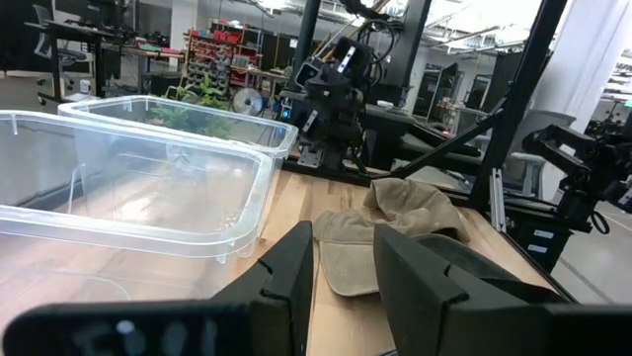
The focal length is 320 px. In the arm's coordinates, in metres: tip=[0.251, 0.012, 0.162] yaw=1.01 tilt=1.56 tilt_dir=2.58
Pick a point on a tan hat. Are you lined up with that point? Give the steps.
Tan hat: at (343, 252)
Where the gripper would land if it went straight down: below the image
Error right in the image ≈ 0.055 m
Error up in the image ≈ 0.272 m
Image right, in the arm's axes = (cos(yaw), sin(yaw)) = (cos(1.01), sin(1.01)) = (0.532, 0.847)
Image up, in the arm's axes = (-sin(yaw), cos(yaw)) = (-0.847, 0.532)
Move = error right × image right + error up × image up = 0.055 × (0.532, 0.847) + 0.272 × (-0.847, 0.532) = (-0.201, 0.191) m
Target = tip + move = (0.251, 0.012) + (-0.201, 0.191) = (0.050, 0.203) m
Length of the move = √((-0.201)² + 0.191²) = 0.277 m
Lined up (within 0.02 m)? 0.277 ≥ 0.02, so no
